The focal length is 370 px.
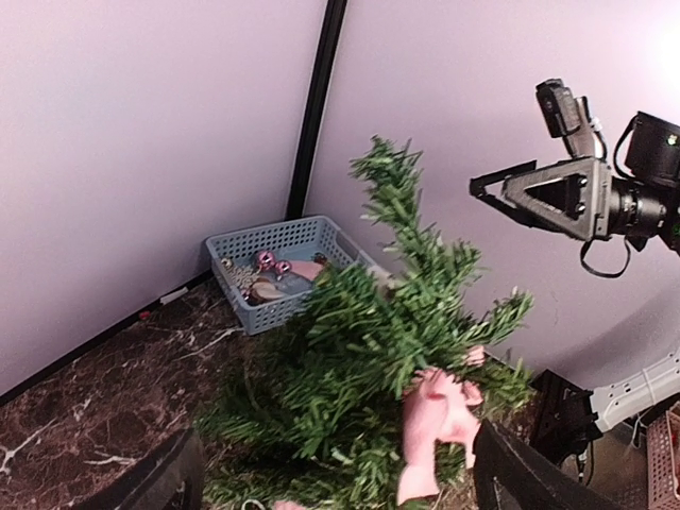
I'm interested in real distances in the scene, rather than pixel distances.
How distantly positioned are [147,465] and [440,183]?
2.310ft

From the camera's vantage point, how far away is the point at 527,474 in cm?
6.1

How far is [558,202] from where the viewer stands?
0.269m

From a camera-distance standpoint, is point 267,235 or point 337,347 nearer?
point 337,347

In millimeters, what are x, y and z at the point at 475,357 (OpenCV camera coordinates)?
(91, 64, 212)

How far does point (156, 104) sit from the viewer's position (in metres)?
0.465

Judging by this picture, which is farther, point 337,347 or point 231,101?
point 231,101

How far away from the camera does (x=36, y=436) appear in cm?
37.0

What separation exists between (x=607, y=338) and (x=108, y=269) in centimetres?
95.4

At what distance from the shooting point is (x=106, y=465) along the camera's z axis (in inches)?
15.03

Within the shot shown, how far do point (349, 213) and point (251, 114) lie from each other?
332 mm

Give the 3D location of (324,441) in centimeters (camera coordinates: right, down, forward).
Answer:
(-0.4, 10.4, 18.7)

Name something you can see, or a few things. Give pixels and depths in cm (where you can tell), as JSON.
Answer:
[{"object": "basket", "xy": [238, 287]}, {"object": "tree", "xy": [366, 372], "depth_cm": 17.8}]

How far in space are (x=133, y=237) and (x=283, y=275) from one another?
32.0 cm

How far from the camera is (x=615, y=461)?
50.7 centimetres

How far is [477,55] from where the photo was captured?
1.781 ft

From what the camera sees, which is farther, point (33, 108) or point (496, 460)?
point (33, 108)

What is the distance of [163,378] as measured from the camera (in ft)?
1.709
